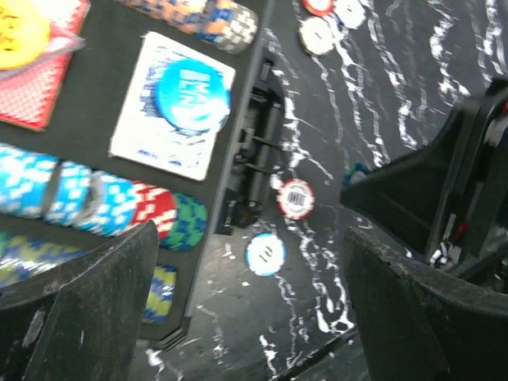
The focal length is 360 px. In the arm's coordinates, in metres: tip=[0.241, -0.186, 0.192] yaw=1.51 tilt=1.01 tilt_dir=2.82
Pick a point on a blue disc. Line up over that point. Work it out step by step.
Blue disc: at (192, 96)
Going straight down, the gripper lands at: (191, 224)
Gap right in the picture ~ -0.003 m
Gap up in the picture ~ 0.086 m
Picture right, in the arm's axes = (cos(yaw), sin(yaw)) = (cos(1.51), sin(1.51)) = (0.061, 0.998)
Picture up, in the arm's axes = (-sin(yaw), cos(yaw)) = (-0.998, 0.061)
Move = gap right * picture right + gap up * picture up = -0.003 * (0.061, 0.998) + 0.086 * (-0.998, 0.061) = (-0.086, 0.002) m
New position = tip + move = (0.241, -0.186) + (-0.086, 0.002) = (0.155, -0.184) m
Length of the move = sqrt((-0.086)**2 + 0.002**2) = 0.086 m
Lined up before the move (within 0.02 m)? 0.086 >= 0.02, so no
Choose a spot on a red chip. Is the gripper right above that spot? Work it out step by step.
Red chip: at (156, 205)
Going straight down, the gripper lands at: (191, 224)
Gap right in the picture ~ -0.024 m
Gap up in the picture ~ 0.014 m
Picture right, in the arm's axes = (cos(yaw), sin(yaw)) = (cos(1.51), sin(1.51)) = (0.061, 0.998)
Picture up, in the arm's axes = (-sin(yaw), cos(yaw)) = (-0.998, 0.061)
Move = gap right * picture right + gap up * picture up = -0.024 * (0.061, 0.998) + 0.014 * (-0.998, 0.061) = (-0.015, -0.023) m
New position = tip + move = (0.241, -0.186) + (-0.015, -0.023) = (0.226, -0.209) m
Length of the move = sqrt((-0.015)**2 + (-0.023)**2) = 0.027 m
Lined up (within 0.02 m)? 0.027 >= 0.02, so no
